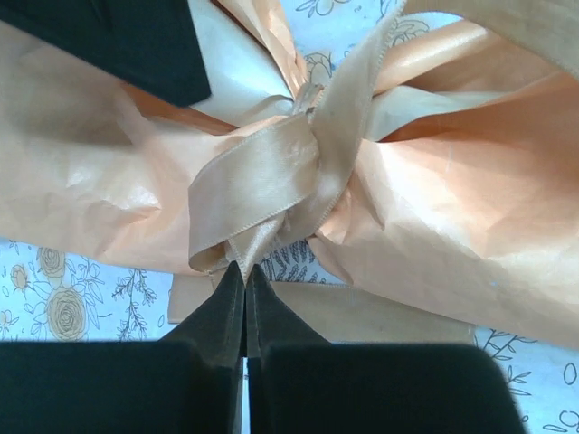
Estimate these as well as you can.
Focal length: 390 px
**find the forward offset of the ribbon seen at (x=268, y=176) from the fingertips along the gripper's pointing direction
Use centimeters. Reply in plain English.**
Estimated 0.7 cm.

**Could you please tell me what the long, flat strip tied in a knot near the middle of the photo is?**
A ribbon

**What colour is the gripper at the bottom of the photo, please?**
Black

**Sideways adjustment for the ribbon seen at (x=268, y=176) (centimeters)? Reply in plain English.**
Should be 0.6 cm to the right.

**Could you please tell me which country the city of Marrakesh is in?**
Marrakesh is in Morocco.

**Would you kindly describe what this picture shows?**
A black gripper is at a knotted beige ribbon tied around crinkled, shiny peach-coloured material, on a pale surface printed with flowers and leaves.

